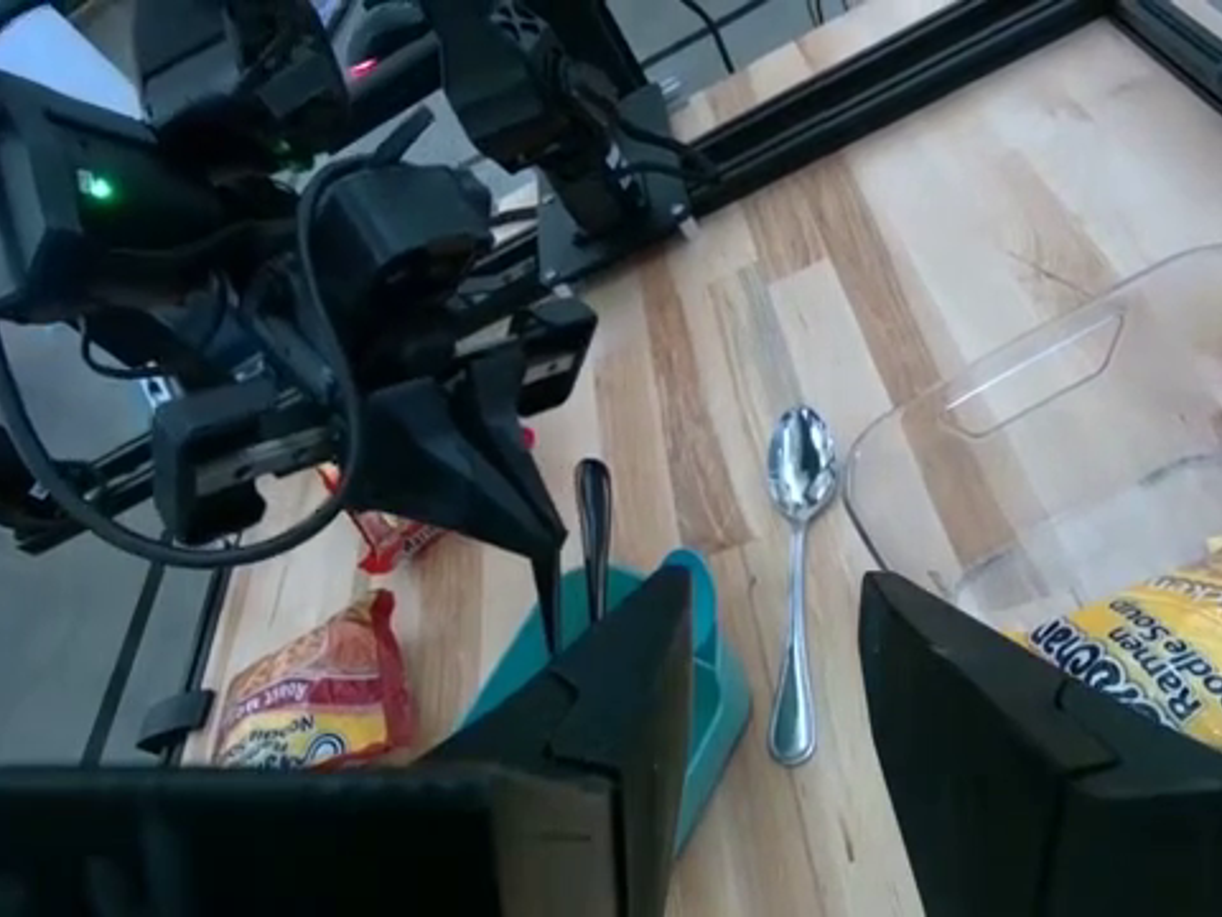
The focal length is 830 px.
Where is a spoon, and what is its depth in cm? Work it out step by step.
Location: (800, 467)
Opposite edges: (801, 406), (801, 762)
Size in the image = 762 − 406 = 356 px
Actual size ≈ 18.0 cm
Depth = focal length × actual size / size in the image = 830 × 18.0 / 356 = 42.0 cm
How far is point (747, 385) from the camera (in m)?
0.498
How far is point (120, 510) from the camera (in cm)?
75.6
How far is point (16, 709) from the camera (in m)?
2.149
